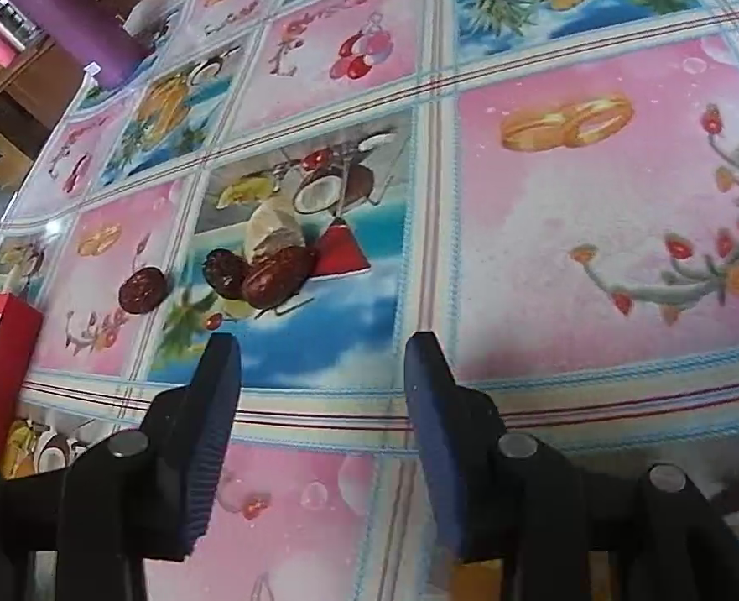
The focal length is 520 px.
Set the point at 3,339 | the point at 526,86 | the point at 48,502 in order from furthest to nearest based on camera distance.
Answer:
the point at 3,339 > the point at 526,86 > the point at 48,502

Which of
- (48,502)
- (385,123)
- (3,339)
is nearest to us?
(48,502)

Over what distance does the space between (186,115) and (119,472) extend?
318 millimetres

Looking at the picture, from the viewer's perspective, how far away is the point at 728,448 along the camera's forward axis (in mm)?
109

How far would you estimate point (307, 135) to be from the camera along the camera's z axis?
0.25 meters

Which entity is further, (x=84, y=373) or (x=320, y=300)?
(x=84, y=373)

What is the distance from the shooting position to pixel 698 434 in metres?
0.12

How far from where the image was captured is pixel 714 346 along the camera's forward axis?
0.401 ft

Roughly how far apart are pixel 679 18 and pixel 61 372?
36.7 cm

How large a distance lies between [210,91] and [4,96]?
2.08m

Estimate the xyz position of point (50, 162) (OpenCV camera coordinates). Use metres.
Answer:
(-0.328, -0.133, 0.445)

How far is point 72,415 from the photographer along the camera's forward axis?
23.7 cm

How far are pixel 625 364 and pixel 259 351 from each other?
0.13 m

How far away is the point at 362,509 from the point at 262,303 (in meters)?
0.09

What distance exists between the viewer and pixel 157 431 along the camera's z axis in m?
0.09

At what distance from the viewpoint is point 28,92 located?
1.37m

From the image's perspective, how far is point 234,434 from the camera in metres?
0.19

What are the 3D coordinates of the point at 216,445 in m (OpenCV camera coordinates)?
(-0.030, 0.030, 0.097)

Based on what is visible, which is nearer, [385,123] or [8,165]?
[385,123]

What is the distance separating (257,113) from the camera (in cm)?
28.5

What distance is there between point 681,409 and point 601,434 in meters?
0.02

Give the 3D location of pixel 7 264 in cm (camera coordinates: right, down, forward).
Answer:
(-32.4, -2.1, 38.2)

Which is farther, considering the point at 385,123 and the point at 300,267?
the point at 385,123
